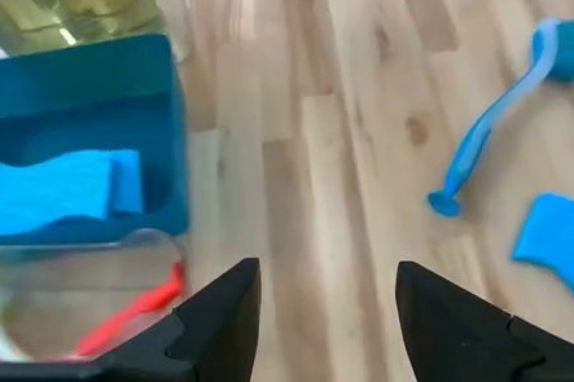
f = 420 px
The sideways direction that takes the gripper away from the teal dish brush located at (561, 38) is left.
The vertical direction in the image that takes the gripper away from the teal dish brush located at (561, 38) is down.
